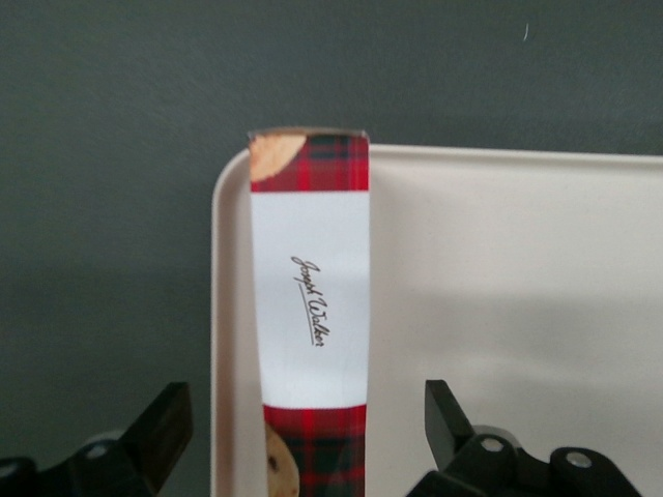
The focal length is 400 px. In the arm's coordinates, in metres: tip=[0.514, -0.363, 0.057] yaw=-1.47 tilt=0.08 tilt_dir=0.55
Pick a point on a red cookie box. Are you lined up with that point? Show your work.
Red cookie box: at (312, 300)
Going straight down, the gripper lands at: (304, 382)
Error right in the image ≈ 0.006 m
Error up in the image ≈ 0.041 m
Image right, in the arm's axes = (cos(yaw), sin(yaw)) = (cos(-1.47), sin(-1.47)) = (0.101, -0.995)
Image up, in the arm's axes = (-sin(yaw), cos(yaw)) = (0.995, 0.101)
Move = error right × image right + error up × image up = 0.006 × (0.101, -0.995) + 0.041 × (0.995, 0.101) = (0.041, -0.002) m
Goal = tip + move = (0.514, -0.363) + (0.041, -0.002) = (0.555, -0.365) m
Distance to move = √(0.041² + (-0.002)²) = 0.041 m
Lined up (within 0.02 m)? 0.041 ≥ 0.02, so no
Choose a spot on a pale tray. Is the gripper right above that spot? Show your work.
Pale tray: at (518, 312)
Going straight down, the gripper lands at: (304, 382)
Error right in the image ≈ 0.107 m
Error up in the image ≈ 0.015 m
Image right, in the arm's axes = (cos(yaw), sin(yaw)) = (cos(-1.47), sin(-1.47)) = (0.101, -0.995)
Image up, in the arm's axes = (-sin(yaw), cos(yaw)) = (0.995, 0.101)
Move = error right × image right + error up × image up = 0.107 × (0.101, -0.995) + 0.015 × (0.995, 0.101) = (0.026, -0.105) m
Goal = tip + move = (0.514, -0.363) + (0.026, -0.105) = (0.540, -0.468) m
Distance to move = √(0.026² + (-0.105)²) = 0.108 m
Lined up (within 0.02 m)? 0.108 ≥ 0.02, so no
